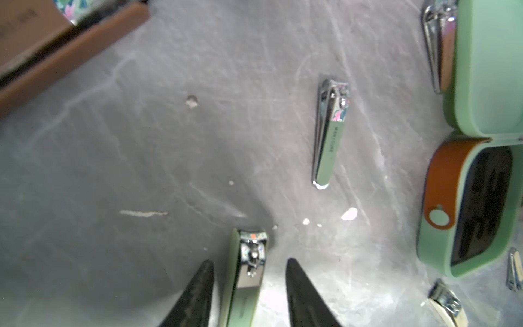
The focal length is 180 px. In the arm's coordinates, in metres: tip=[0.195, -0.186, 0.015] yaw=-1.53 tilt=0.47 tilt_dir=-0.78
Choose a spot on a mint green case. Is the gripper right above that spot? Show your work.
Mint green case: pixel (432, 248)
Spot straight below the gripper: (252, 268)
Gap right in the picture ≈ 0.154 m
Gap up in the picture ≈ -0.022 m (measured parallel to the ground, though from here the point appears above the landing spot)
Picture right, in the arm's axes = (cos(yaw), sin(yaw)) = (cos(-1.53), sin(-1.53)) = (0.041, -0.999)
Picture up, in the arm's axes = (-sin(yaw), cos(yaw)) = (0.999, 0.041)
Move = gap right * picture right + gap up * picture up = 0.154 * (0.041, -0.999) + (-0.022) * (0.999, 0.041) = (-0.016, -0.155) m
Goal = tip + move = (0.195, -0.186) + (-0.016, -0.155) = (0.179, -0.341) m
Distance to move = sqrt((-0.016)^2 + (-0.155)^2) = 0.156 m
Lined up (within 0.02 m)? 0.156 >= 0.02, so no
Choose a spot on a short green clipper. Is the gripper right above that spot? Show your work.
Short green clipper: pixel (247, 280)
Spot straight below the gripper: (252, 268)
Gap right in the picture ≈ -0.003 m
Gap up in the picture ≈ -0.005 m
Picture right, in the arm's axes = (cos(yaw), sin(yaw)) = (cos(-1.53), sin(-1.53)) = (0.041, -0.999)
Picture up, in the arm's axes = (-sin(yaw), cos(yaw)) = (0.999, 0.041)
Move = gap right * picture right + gap up * picture up = -0.003 * (0.041, -0.999) + (-0.005) * (0.999, 0.041) = (-0.005, 0.003) m
Goal = tip + move = (0.195, -0.186) + (-0.005, 0.003) = (0.190, -0.183) m
Distance to move = sqrt((-0.005)^2 + 0.003^2) = 0.006 m
Lined up (within 0.02 m)? 0.006 < 0.02, so yes
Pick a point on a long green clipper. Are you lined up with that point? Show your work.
Long green clipper: pixel (329, 133)
Spot straight below the gripper: (252, 268)
Gap right in the picture ≈ 0.048 m
Gap up in the picture ≈ 0.064 m
Picture right, in the arm's axes = (cos(yaw), sin(yaw)) = (cos(-1.53), sin(-1.53)) = (0.041, -0.999)
Picture up, in the arm's axes = (-sin(yaw), cos(yaw)) = (0.999, 0.041)
Move = gap right * picture right + gap up * picture up = 0.048 * (0.041, -0.999) + 0.064 * (0.999, 0.041) = (0.066, -0.045) m
Goal = tip + move = (0.195, -0.186) + (0.066, -0.045) = (0.261, -0.231) m
Distance to move = sqrt(0.066^2 + (-0.045)^2) = 0.080 m
Lined up (within 0.02 m)? 0.080 >= 0.02, so no
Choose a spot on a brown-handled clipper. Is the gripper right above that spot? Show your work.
Brown-handled clipper: pixel (438, 48)
Spot straight below the gripper: (252, 268)
Gap right in the picture ≈ 0.139 m
Gap up in the picture ≈ 0.118 m
Picture right, in the arm's axes = (cos(yaw), sin(yaw)) = (cos(-1.53), sin(-1.53)) = (0.041, -0.999)
Picture up, in the arm's axes = (-sin(yaw), cos(yaw)) = (0.999, 0.041)
Move = gap right * picture right + gap up * picture up = 0.139 * (0.041, -0.999) + 0.118 * (0.999, 0.041) = (0.124, -0.134) m
Goal = tip + move = (0.195, -0.186) + (0.124, -0.134) = (0.319, -0.320) m
Distance to move = sqrt(0.124^2 + (-0.134)^2) = 0.183 m
Lined up (within 0.02 m)? 0.183 >= 0.02, so no
